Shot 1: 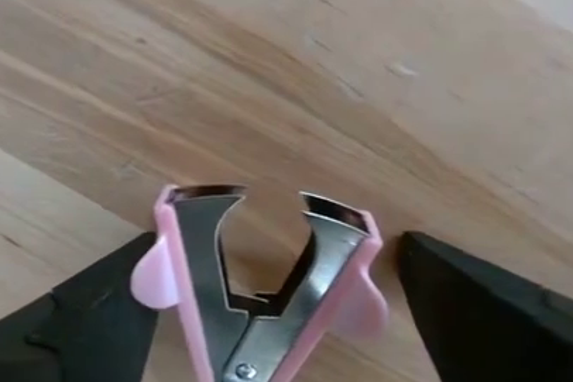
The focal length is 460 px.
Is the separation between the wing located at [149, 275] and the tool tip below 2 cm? No.
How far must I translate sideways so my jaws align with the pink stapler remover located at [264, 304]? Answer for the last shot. 0.6 cm to the left.
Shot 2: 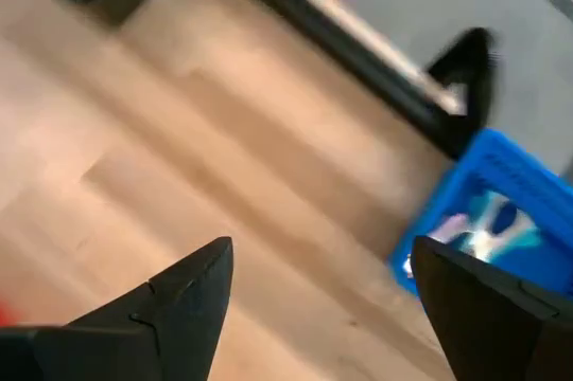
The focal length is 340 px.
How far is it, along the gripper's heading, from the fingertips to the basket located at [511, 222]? About 13.5 cm.
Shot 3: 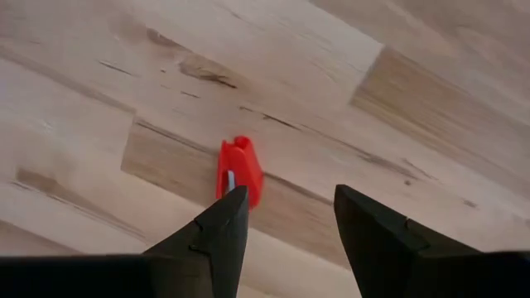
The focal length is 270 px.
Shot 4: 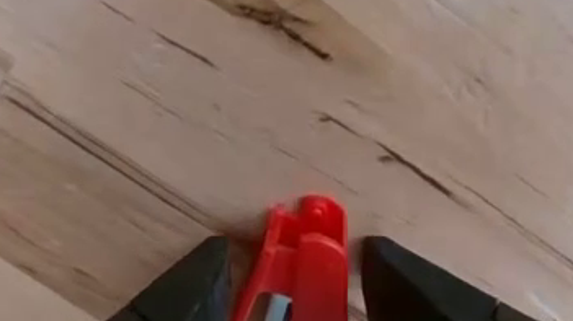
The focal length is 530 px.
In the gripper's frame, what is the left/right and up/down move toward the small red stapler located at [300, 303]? 0.1 cm to the left and 0.3 cm down.
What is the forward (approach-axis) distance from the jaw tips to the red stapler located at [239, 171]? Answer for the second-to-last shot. About 3.5 cm.
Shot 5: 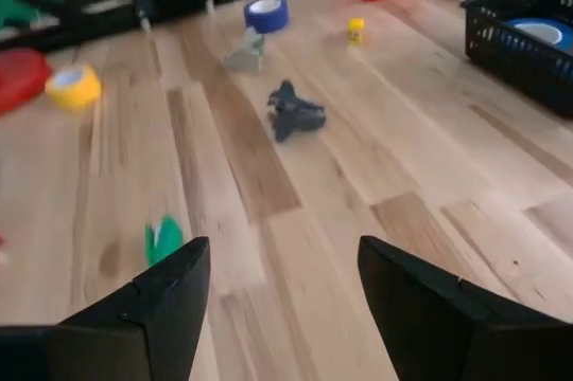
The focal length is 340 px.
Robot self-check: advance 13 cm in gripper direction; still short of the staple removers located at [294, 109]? Yes.
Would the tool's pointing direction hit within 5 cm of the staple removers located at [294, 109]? Yes.
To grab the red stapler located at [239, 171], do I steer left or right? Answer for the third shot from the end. Left.
